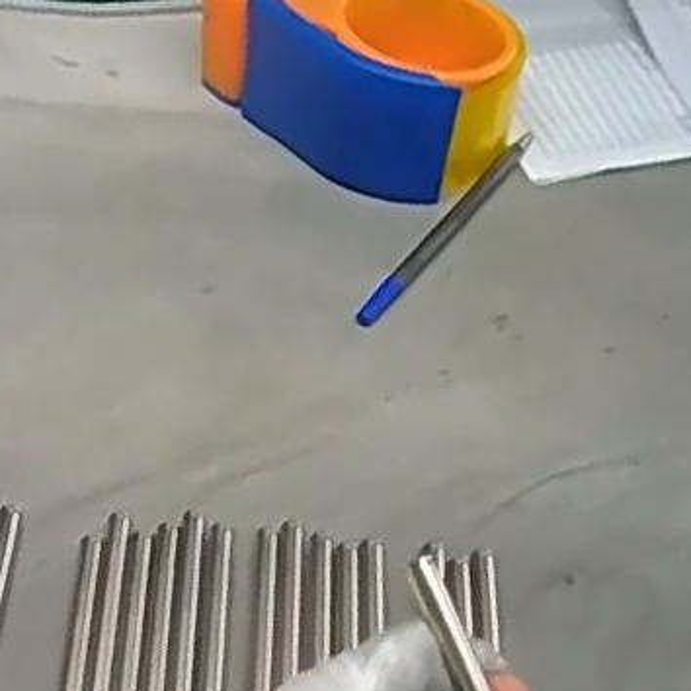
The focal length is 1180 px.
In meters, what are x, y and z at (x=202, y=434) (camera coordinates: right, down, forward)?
(-0.051, 0.031, 0.414)

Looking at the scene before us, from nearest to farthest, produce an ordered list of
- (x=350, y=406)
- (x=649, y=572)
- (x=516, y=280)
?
(x=649, y=572) → (x=350, y=406) → (x=516, y=280)

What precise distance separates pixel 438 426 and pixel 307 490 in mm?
56

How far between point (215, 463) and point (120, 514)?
0.039 meters

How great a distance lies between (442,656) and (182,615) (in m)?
0.103

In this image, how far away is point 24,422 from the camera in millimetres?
413

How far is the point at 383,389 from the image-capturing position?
0.435 m

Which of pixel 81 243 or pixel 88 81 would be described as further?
pixel 88 81

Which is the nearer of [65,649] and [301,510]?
[65,649]

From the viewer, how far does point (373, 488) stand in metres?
0.403

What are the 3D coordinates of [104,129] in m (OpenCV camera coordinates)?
(-0.107, -0.096, 0.531)

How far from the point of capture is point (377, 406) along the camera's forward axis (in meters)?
0.429

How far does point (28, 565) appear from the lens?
1.212ft

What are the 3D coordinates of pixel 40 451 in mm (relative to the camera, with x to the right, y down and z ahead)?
(-106, 37, 404)

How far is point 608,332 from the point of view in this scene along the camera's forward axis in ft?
1.527

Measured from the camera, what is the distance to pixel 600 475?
1.350 feet

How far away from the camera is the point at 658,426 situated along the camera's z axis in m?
0.428

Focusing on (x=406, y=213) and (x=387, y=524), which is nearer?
(x=387, y=524)

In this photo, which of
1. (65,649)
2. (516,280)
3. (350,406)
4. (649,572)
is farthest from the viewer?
(516,280)

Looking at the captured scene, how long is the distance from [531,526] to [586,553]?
0.020m

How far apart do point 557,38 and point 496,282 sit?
179 mm

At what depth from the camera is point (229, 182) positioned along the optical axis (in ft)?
1.679

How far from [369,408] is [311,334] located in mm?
42
